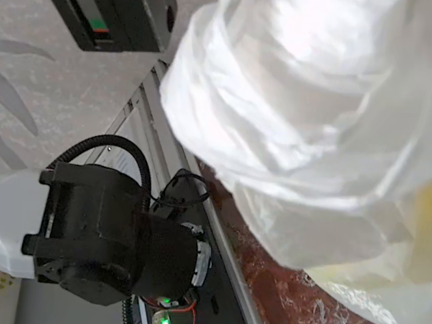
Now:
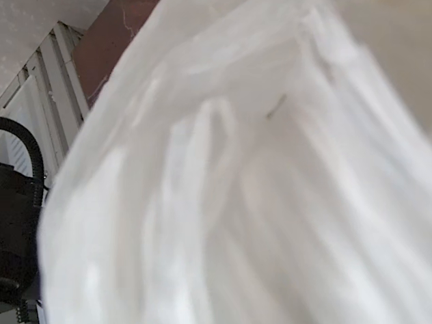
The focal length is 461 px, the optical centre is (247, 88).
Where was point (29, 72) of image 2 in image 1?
[133, 105]
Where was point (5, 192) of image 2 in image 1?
[116, 192]
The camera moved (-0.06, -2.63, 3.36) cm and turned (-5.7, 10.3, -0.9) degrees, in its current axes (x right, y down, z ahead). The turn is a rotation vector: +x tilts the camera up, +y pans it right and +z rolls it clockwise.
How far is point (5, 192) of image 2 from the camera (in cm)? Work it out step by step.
In image 1: (116, 192)
Lens distortion: small, but non-square pixels can throw off triangulation
Estimated depth ≈ 30.4 cm
